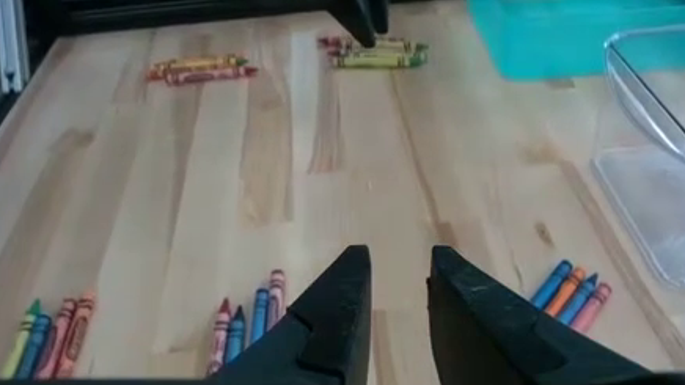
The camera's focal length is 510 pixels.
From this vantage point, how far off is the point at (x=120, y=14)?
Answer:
60.2 centimetres
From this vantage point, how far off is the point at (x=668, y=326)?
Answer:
29.3 centimetres
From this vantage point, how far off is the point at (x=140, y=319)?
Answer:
32.5 centimetres
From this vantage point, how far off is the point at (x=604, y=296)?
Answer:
30.4 centimetres
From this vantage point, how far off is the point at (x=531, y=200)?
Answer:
37.1 centimetres
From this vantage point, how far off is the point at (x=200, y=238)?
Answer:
37.0 centimetres
